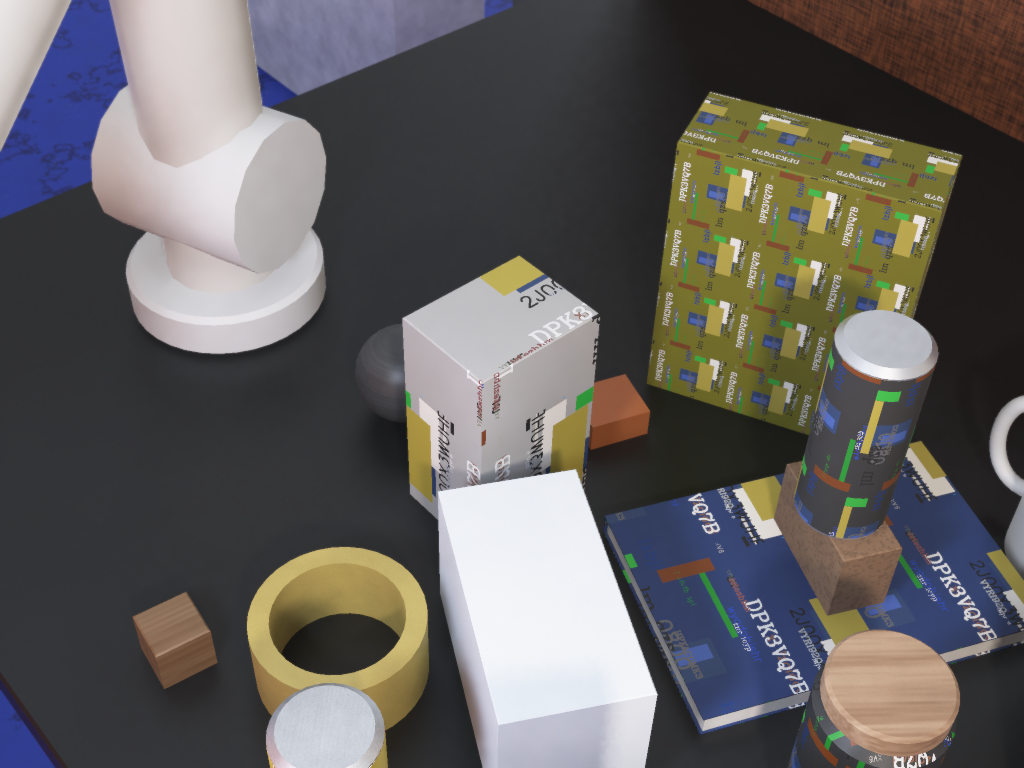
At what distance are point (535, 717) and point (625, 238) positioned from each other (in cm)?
51.4

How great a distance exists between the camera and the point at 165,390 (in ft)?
3.113

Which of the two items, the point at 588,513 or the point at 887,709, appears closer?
the point at 887,709

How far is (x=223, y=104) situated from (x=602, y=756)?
468mm

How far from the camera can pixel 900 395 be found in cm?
69.3

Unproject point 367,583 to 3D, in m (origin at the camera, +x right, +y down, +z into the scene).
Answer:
(-0.084, 0.116, 0.792)

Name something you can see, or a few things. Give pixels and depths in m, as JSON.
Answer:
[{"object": "box", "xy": [785, 251], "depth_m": 0.841}]

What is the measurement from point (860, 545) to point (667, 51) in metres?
0.660

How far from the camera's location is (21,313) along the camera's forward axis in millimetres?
1003

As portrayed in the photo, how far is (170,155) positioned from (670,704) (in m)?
0.472

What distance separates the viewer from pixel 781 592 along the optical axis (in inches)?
32.09

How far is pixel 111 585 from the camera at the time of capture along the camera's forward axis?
0.827 metres

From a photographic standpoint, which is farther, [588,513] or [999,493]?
[999,493]

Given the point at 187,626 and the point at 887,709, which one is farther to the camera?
the point at 187,626

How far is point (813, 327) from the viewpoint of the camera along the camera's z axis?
2.853ft

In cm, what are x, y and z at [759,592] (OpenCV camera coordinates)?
(14.8, 12.5, 81.5)

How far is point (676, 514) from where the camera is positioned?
0.857 metres

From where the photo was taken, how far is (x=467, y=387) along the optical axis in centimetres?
75.6
